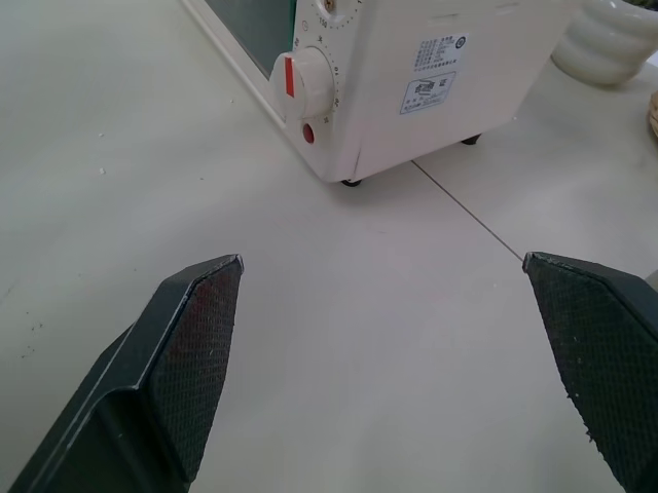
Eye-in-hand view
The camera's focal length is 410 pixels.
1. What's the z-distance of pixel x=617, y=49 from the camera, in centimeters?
41.6 cm
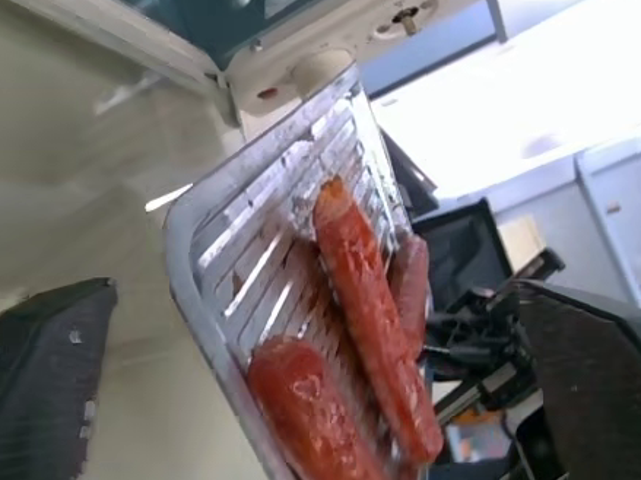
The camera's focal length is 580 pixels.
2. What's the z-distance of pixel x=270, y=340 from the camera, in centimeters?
14.1 cm
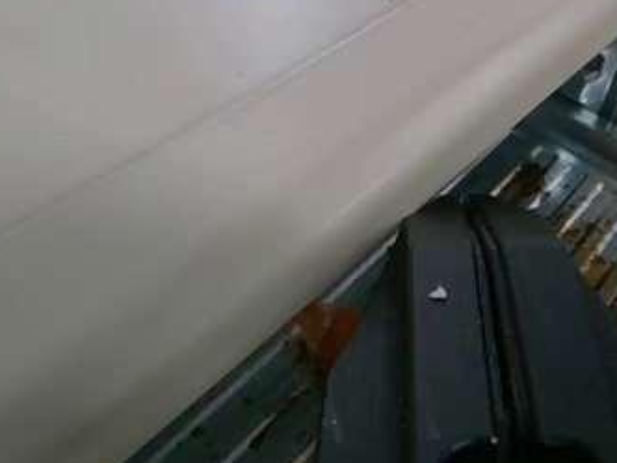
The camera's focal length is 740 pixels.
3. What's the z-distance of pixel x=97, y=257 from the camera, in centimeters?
7.6 cm
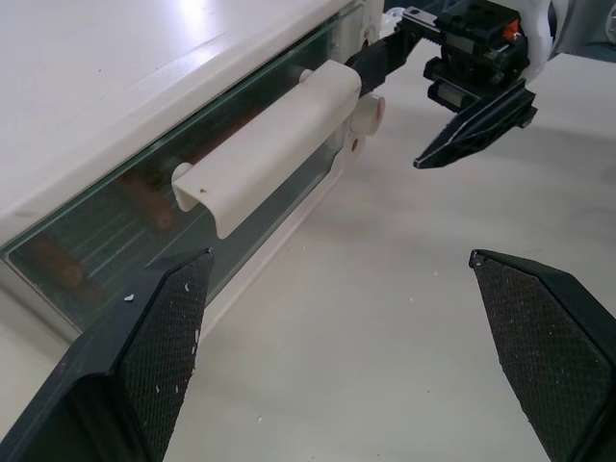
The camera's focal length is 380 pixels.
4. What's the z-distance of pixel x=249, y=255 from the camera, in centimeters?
29.0 cm
